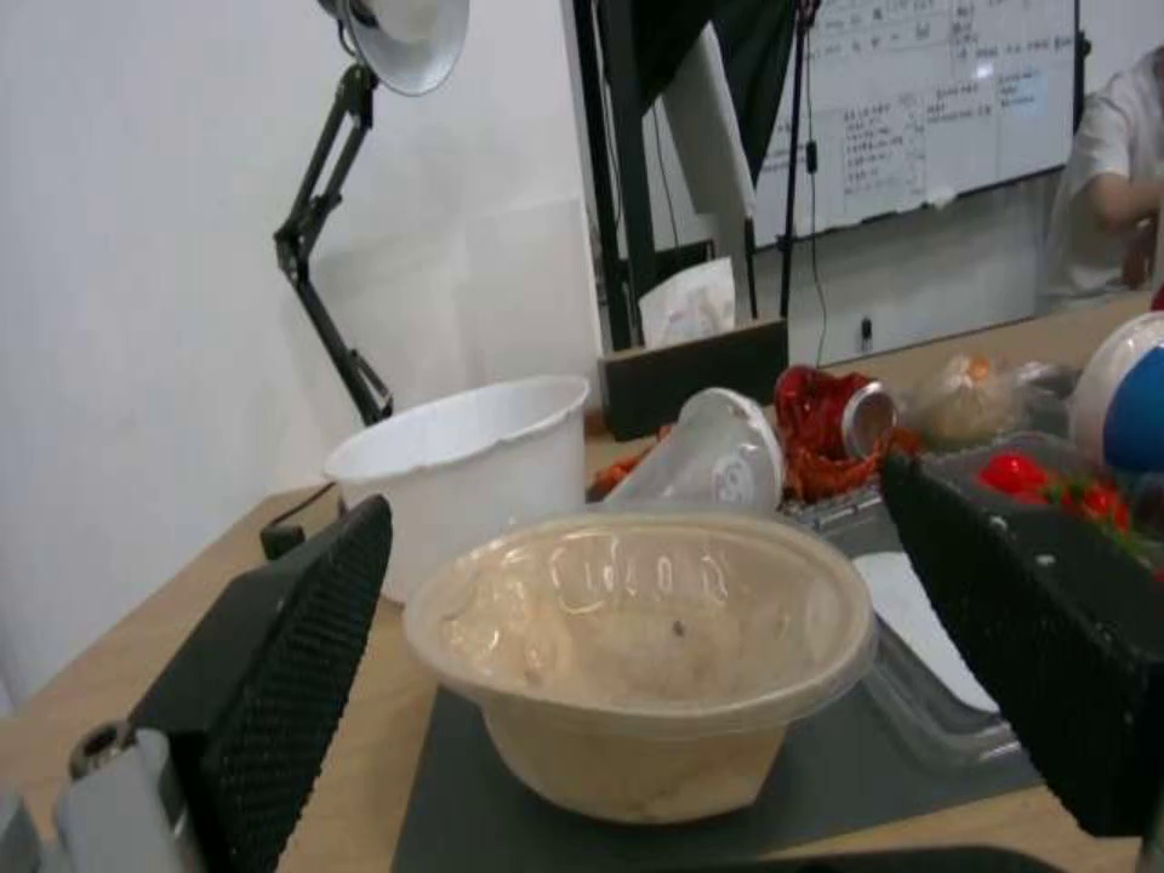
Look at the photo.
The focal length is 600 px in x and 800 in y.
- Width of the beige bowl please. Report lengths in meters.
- 0.16 m
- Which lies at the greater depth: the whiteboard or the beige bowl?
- The whiteboard
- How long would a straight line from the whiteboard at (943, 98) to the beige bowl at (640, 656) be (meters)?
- 2.89 m
